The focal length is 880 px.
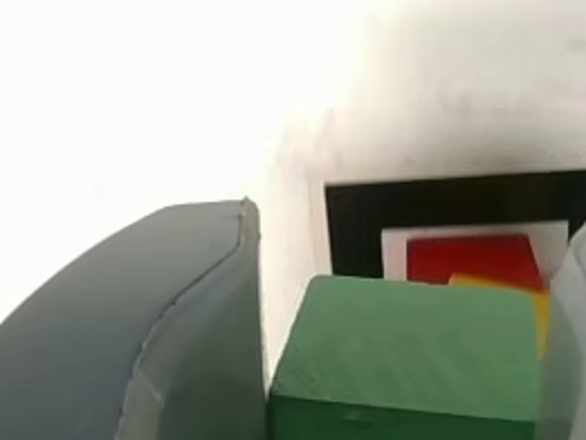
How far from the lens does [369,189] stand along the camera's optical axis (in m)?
0.297

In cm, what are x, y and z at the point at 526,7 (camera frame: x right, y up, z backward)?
(6.9, 6.3, -27.0)

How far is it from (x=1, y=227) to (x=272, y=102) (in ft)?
0.368

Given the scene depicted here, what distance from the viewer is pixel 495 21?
0.272 meters

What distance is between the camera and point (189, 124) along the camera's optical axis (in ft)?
0.969

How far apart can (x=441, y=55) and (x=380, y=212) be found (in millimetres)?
55

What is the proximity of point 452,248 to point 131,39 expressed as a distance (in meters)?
0.127

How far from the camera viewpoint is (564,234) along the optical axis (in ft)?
0.965

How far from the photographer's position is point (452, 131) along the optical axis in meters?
0.286

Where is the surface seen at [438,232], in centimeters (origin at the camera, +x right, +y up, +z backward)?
(4.9, -0.5, -30.0)

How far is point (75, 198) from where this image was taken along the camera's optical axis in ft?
1.018

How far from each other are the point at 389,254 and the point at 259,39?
0.085 metres

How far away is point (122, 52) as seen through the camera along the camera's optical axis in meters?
0.289

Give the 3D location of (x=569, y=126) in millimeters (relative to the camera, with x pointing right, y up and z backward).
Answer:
(86, 29, -281)

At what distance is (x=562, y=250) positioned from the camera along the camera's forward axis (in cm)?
29.6

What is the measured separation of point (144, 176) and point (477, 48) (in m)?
0.117

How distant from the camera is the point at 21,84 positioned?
29.6 cm
